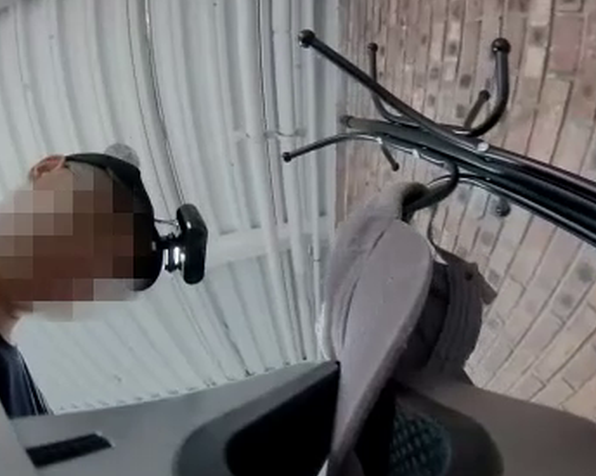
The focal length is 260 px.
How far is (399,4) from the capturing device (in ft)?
2.122

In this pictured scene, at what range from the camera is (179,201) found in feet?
5.885

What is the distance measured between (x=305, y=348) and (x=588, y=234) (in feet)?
9.318

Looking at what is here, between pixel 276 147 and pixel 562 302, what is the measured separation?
144.0 cm

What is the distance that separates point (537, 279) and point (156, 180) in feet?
6.552

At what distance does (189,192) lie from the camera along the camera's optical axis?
177.7 centimetres

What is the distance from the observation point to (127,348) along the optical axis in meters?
2.483

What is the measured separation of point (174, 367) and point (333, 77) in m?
3.210

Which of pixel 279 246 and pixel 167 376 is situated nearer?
pixel 279 246

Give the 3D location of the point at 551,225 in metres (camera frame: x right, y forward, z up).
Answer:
(0.506, 0.375, 0.020)

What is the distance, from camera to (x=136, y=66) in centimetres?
128.2

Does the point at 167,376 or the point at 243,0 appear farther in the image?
the point at 167,376

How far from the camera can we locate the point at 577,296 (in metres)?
0.333

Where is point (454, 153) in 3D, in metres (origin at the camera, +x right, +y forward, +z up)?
(0.182, 0.262, 0.101)

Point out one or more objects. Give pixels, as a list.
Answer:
- brim [378, 296]

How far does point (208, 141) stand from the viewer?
5.272ft

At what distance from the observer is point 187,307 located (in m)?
2.345

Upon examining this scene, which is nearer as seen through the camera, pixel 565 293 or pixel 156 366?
pixel 565 293
